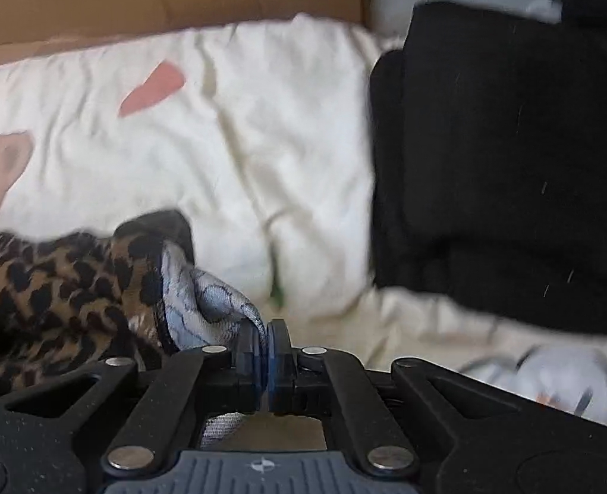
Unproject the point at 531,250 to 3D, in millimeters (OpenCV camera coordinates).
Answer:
(132, 4, 230)

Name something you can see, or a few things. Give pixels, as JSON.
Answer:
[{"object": "fabric", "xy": [210, 297]}]

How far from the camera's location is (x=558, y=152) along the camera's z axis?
0.261 meters

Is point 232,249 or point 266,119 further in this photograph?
point 266,119

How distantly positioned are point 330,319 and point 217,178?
136 mm

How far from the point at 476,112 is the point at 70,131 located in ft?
1.148

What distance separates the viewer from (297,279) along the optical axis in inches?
10.61

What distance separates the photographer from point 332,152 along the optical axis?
30.9 centimetres

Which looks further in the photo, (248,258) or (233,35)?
(233,35)

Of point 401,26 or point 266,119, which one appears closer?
point 266,119

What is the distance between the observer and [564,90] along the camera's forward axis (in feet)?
0.936

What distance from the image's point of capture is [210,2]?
404 mm

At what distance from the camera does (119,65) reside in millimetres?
410

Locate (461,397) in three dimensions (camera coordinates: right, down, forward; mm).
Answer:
(31, 29, 78)

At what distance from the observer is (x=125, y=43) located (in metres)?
0.433

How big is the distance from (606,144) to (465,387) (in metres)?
0.288

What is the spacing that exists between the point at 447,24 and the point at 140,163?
0.288 meters

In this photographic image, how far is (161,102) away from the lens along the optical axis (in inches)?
14.49
